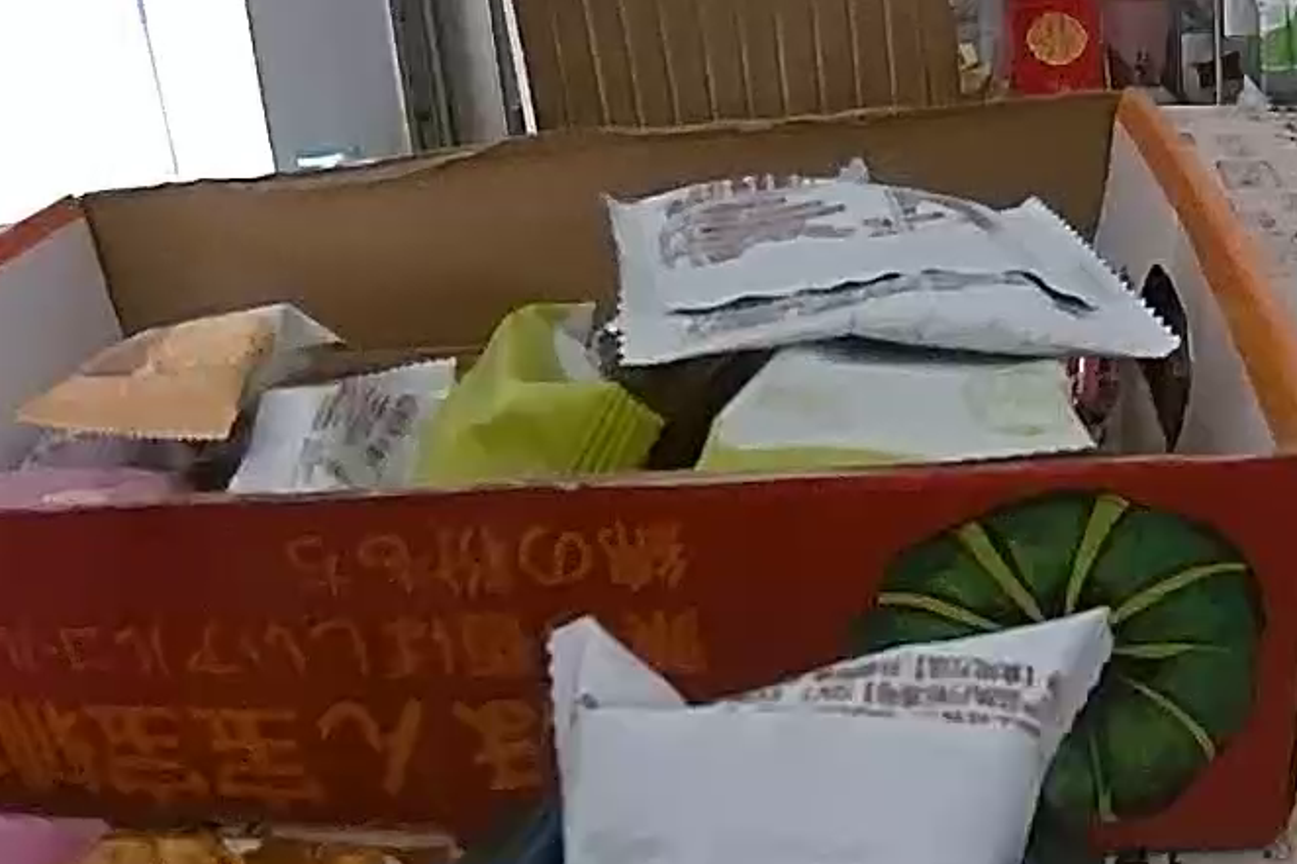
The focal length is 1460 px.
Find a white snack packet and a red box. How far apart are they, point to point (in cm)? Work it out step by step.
White snack packet: at (747, 261), depth ~ 23.2 cm
Red box: at (224, 659), depth ~ 21.2 cm
Offset across the image ~ 10.2 cm
Depth offset = 23.2 - 21.2 = 2.0 cm
Distance = sqrt(offset across the image**2 + depth offset**2) = sqrt(10.2**2 + 2.0**2) = 10.4 cm
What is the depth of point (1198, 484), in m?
0.183
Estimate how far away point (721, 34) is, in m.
1.189
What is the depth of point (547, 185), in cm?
40.6
